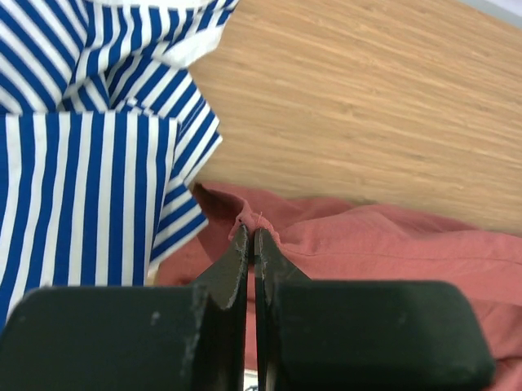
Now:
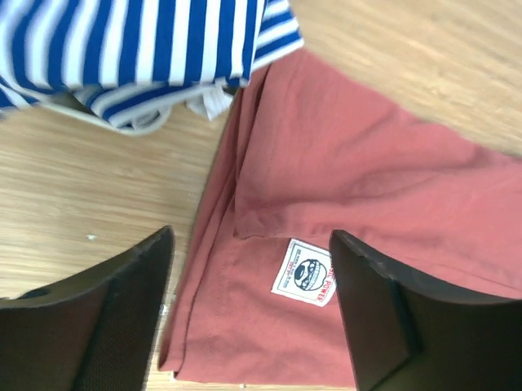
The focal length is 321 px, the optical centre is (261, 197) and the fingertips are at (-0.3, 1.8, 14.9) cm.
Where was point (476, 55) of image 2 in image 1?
[395, 160]
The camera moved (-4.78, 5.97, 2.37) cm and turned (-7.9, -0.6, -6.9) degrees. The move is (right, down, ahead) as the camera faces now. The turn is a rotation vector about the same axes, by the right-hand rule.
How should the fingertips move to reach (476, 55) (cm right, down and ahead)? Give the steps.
Match in image 1: (395, 160)
Lens distortion: small
With the camera's turn undone = (395, 160) rotated by (7.9, 0.6, 6.9) degrees = (408, 131)
Parallax in y = 131 - 55 = 76 px
Pixels from centre = 131 - 197 = -66 px
Depth = (focal length · move down - pixels from centre · move ahead) / parallax = (321 · 5.97 - (-66) · 2.37) / 76 = (1916.37 - (-156.42)) / 76 = 2072.79 / 76 = 27.3 cm
Right of the camera ≈ 18.5 cm
Down from the camera ≈ -12.3 cm
Offset = (right, down, depth) - fingertips = (18.5, -12.3, 27.3) - (-0.3, 1.8, 14.9) = (18.8, -14.1, 12.4) cm
Would the fingertips close on that exact spot? no
